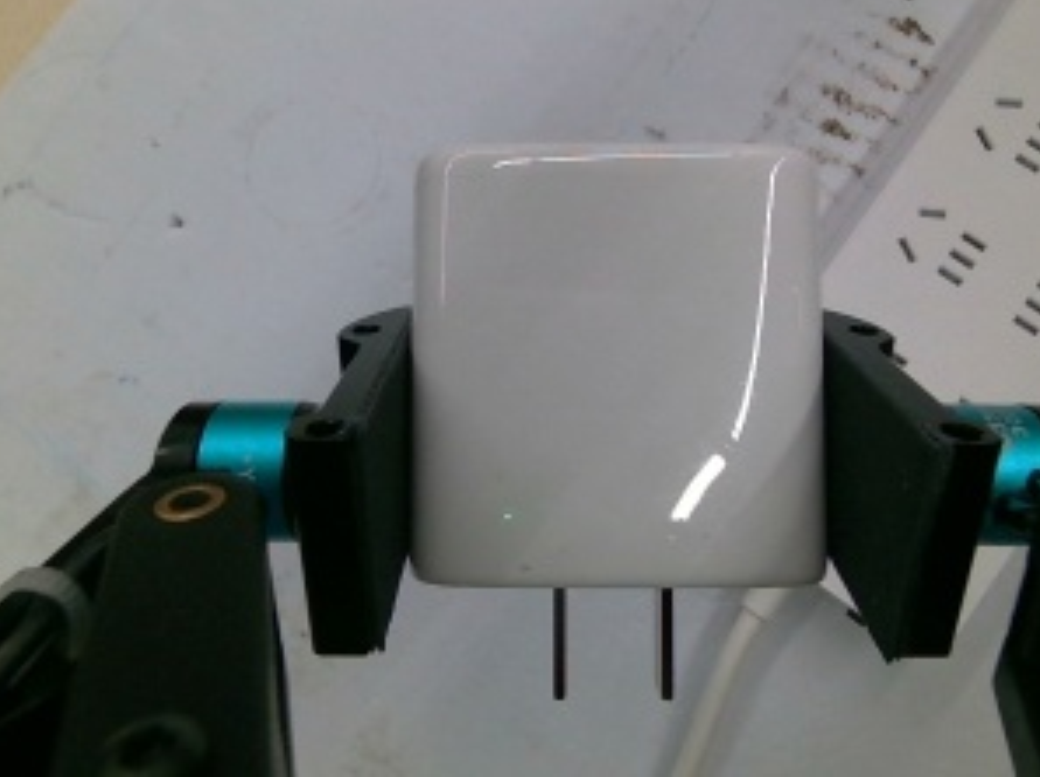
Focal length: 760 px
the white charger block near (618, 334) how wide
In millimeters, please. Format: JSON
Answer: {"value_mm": 48}
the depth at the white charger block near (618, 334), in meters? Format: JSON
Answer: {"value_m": 0.087}
